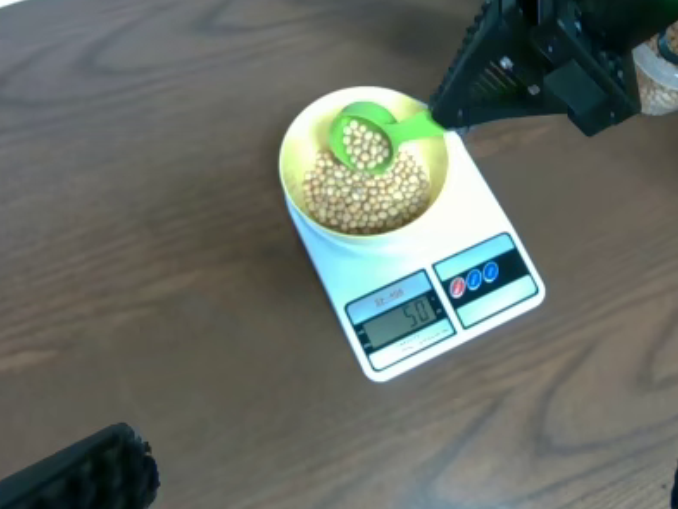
Which has the larger distance to the camera, point (659, 456) or point (565, 99)?
=> I'd go with point (659, 456).
By how much does the camera's distance to point (107, 413) exceed its distance to point (609, 499)?
=> Point (107, 413) is farther by 57 millimetres.
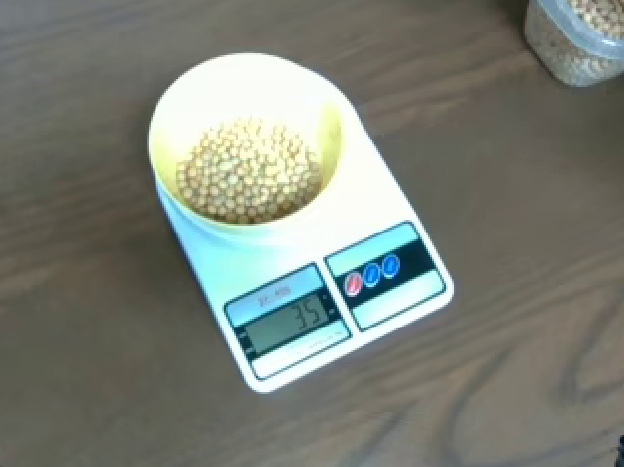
Which has the larger distance to the camera, point (553, 167) or point (197, 196)?
=> I'd go with point (553, 167).
By how much does the camera's distance to point (54, 88) exceed its distance to point (373, 386)?
=> Point (54, 88) is farther by 78 millimetres.
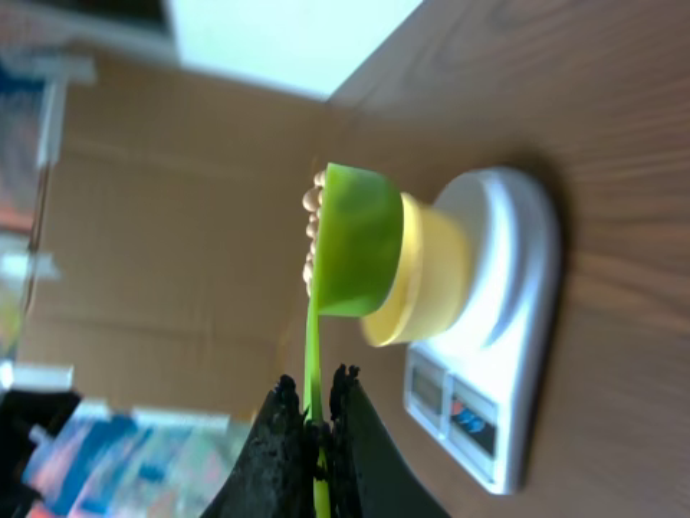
Which has the larger distance to the camera, point (532, 428) or point (158, 448)?
=> I'd go with point (158, 448).
